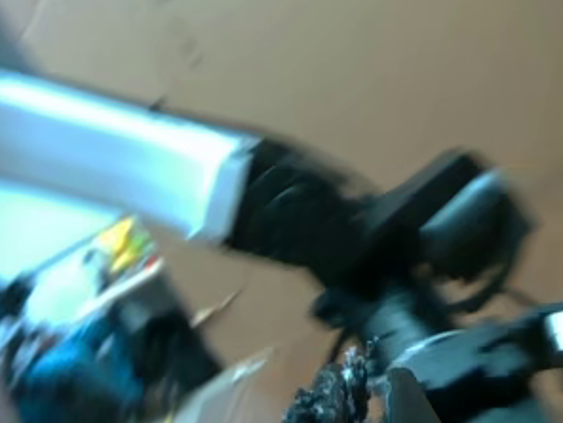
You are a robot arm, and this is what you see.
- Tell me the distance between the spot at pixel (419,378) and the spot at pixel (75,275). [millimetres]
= 3755
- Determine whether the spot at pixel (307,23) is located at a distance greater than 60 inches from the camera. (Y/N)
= N
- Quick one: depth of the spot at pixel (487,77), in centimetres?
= 92.3
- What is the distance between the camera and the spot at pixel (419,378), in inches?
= 11.0
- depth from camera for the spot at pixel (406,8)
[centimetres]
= 90.7
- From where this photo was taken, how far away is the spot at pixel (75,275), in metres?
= 3.819
